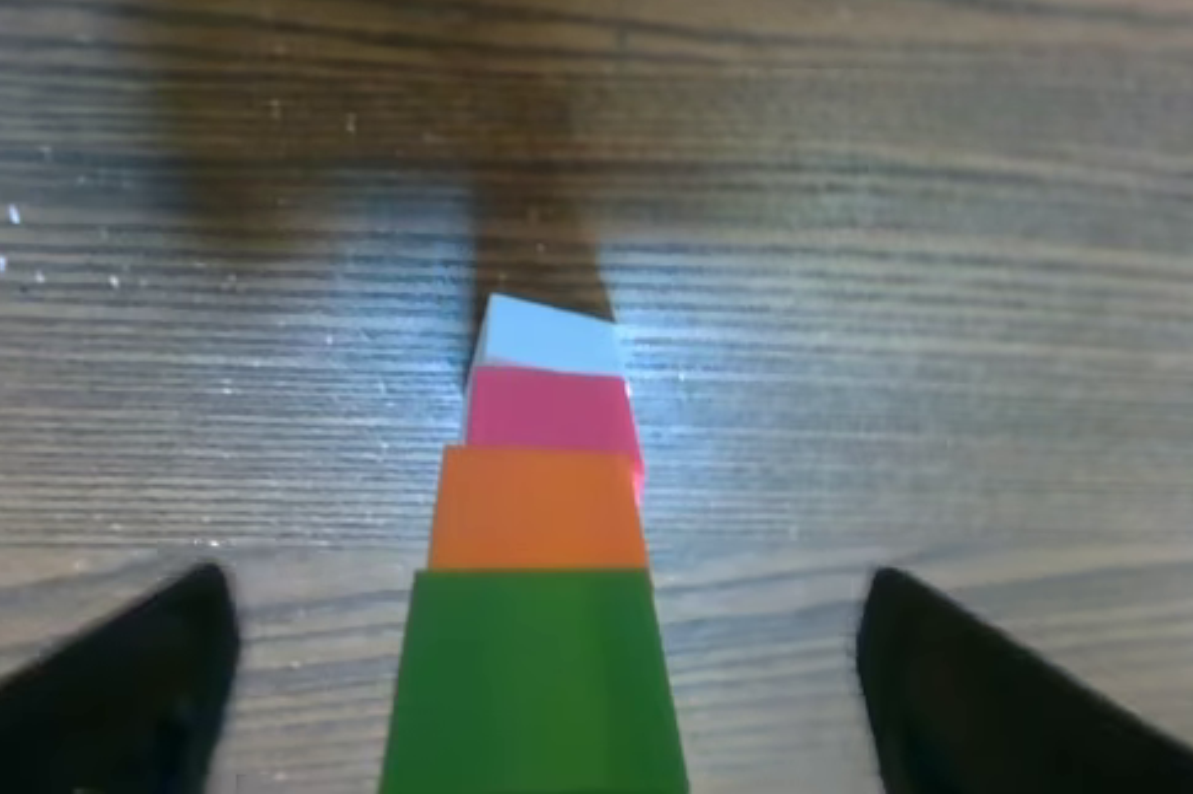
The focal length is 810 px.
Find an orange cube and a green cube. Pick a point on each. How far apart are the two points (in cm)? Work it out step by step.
Orange cube: at (537, 510), depth: about 9.9 cm
Green cube: at (532, 704), depth: about 7.6 cm
Offset in the image plane: about 1.4 cm
Depth offset = 9.9 - 7.6 = 2.3 cm
Total distance = sqrt(offset in the image plane^2 + depth offset^2) = sqrt(1.4^2 + 2.3^2) = 2.7 cm
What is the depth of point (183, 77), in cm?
13.6
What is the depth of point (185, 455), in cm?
17.1
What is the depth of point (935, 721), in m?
0.076
